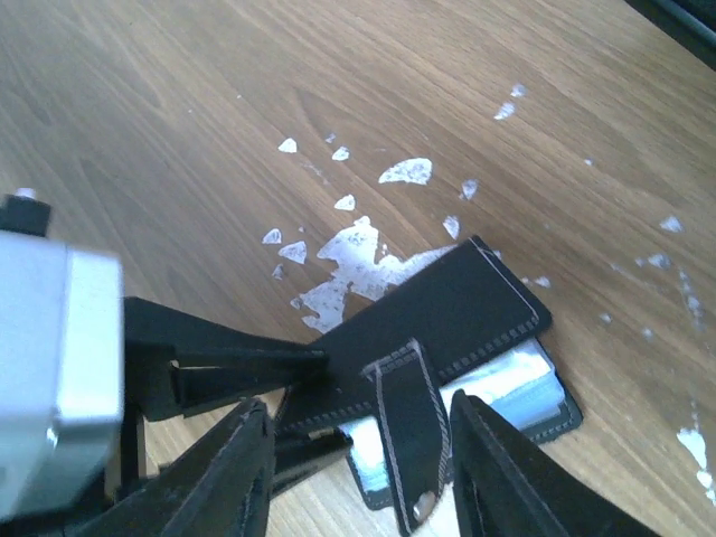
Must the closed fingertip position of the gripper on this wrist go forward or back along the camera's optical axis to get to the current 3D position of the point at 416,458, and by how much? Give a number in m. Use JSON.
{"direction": "forward", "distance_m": 0.026}

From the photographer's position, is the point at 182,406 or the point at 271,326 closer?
the point at 182,406

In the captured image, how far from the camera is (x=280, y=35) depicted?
0.26 meters

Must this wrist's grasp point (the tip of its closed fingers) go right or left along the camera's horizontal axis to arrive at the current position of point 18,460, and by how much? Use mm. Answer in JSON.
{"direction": "left", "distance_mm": 65}

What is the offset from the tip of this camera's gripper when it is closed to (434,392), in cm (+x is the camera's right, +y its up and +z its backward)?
(2.2, -0.4, -3.7)

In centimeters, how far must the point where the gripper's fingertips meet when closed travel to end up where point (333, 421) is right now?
5.4

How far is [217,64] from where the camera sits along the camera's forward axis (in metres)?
0.28

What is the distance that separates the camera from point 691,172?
171 mm

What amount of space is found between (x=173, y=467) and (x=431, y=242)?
0.16 meters

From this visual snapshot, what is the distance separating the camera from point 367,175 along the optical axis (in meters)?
0.23

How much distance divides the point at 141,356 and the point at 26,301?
74mm

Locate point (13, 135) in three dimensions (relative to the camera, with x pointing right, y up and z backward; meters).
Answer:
(-0.282, 0.110, -0.354)

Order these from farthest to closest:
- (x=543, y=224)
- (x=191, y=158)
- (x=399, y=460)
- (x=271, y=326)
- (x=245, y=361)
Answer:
(x=191, y=158)
(x=271, y=326)
(x=543, y=224)
(x=245, y=361)
(x=399, y=460)

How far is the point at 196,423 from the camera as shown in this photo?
0.25m

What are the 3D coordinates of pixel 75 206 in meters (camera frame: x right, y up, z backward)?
(-0.206, 0.046, -0.314)

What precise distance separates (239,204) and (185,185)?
1.83 inches

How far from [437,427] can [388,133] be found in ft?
0.50

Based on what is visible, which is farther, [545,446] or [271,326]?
[271,326]

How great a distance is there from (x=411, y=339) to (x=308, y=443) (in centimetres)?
5.3

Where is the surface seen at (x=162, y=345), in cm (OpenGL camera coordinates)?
(-6.5, -2.5, -14.3)

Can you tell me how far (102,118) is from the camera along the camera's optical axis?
0.31m

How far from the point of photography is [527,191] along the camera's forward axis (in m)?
0.19

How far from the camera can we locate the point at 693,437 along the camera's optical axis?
0.530 ft

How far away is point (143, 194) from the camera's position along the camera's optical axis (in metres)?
0.29

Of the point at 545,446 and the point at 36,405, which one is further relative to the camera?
the point at 545,446

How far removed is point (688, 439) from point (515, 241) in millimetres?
99

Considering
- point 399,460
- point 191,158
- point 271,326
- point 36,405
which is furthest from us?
point 191,158
